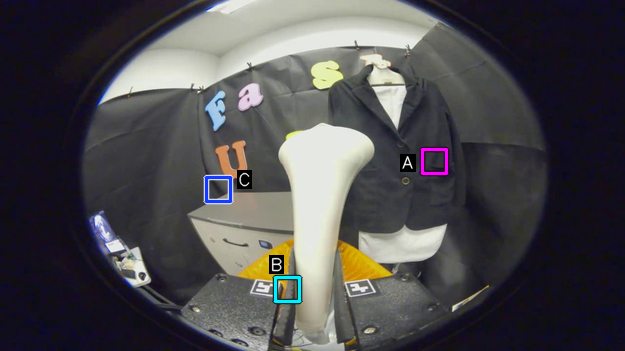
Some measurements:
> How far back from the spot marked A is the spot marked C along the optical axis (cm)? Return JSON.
{"value_cm": 75.5}
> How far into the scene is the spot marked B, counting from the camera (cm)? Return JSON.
{"value_cm": 6.5}
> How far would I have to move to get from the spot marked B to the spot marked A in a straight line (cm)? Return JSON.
{"value_cm": 53.5}
